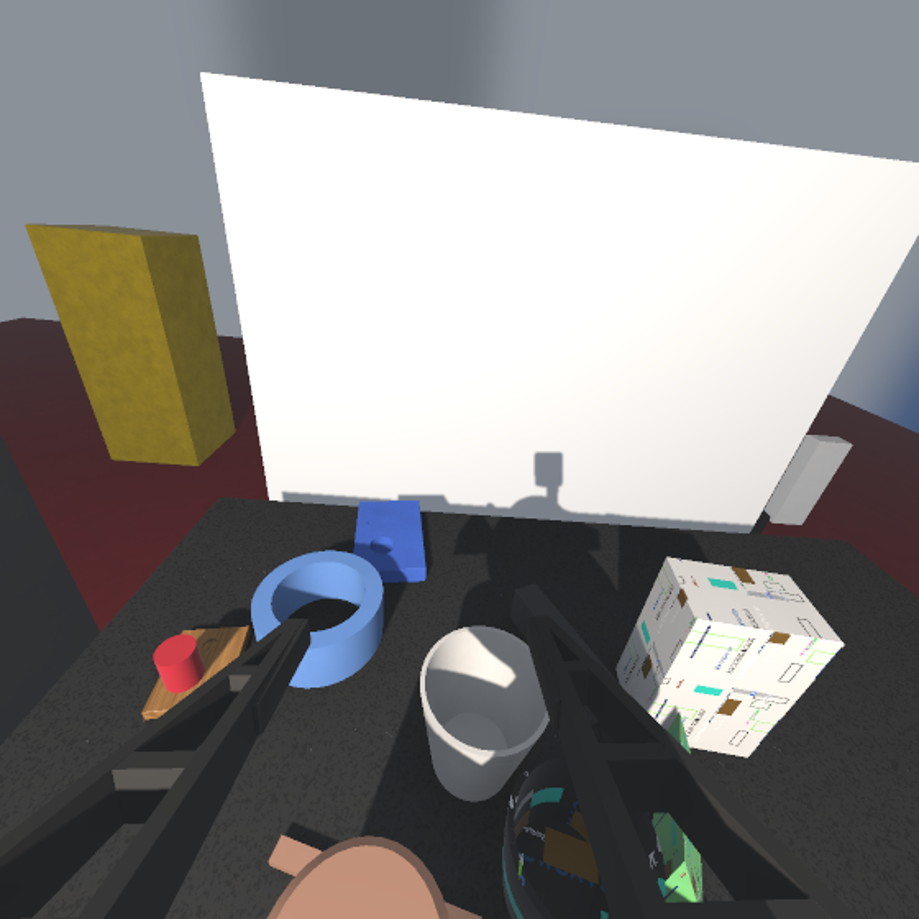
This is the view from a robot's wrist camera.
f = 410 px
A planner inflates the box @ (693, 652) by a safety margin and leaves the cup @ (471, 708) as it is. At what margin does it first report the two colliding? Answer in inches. 3.3 inches
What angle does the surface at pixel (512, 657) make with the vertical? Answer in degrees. 9 deg
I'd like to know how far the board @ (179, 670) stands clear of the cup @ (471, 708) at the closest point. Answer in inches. 6.0 inches
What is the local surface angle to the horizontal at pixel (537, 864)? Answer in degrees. 0 deg
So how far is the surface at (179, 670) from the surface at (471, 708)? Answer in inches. 8.5 inches
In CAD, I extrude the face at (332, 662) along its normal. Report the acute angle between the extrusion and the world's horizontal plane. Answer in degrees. 0 deg
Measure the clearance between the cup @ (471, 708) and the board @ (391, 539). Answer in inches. 5.3 inches
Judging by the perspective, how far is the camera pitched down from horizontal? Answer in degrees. 29 deg
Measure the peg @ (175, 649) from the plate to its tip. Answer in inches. 1.3 inches
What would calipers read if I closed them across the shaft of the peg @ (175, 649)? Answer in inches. 1.0 inches
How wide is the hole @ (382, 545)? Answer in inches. 1.1 inches
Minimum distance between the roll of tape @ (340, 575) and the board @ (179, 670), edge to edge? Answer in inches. 0.4 inches
